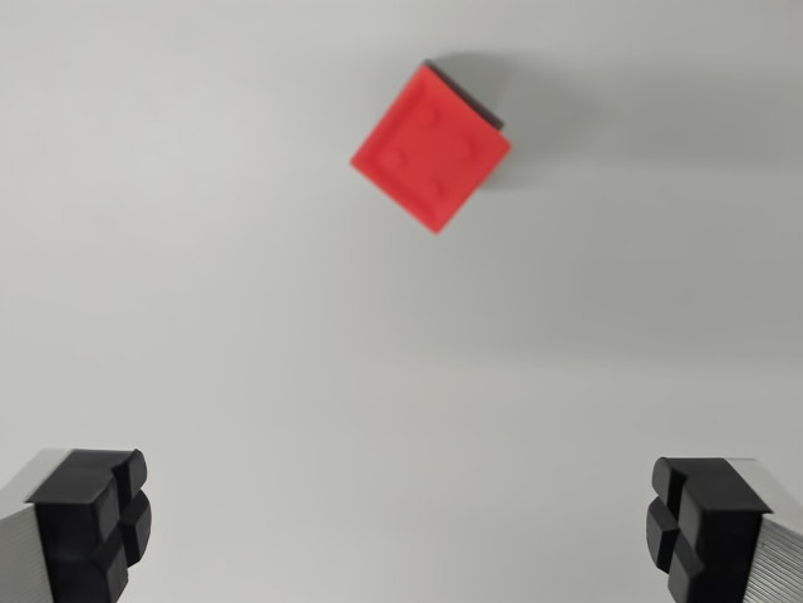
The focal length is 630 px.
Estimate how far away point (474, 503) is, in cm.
47.5
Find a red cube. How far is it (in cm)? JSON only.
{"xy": [430, 147], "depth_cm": 29.4}
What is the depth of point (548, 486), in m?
0.472
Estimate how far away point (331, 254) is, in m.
0.415
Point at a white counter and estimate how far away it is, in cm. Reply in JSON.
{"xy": [250, 315], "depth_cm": 42.7}
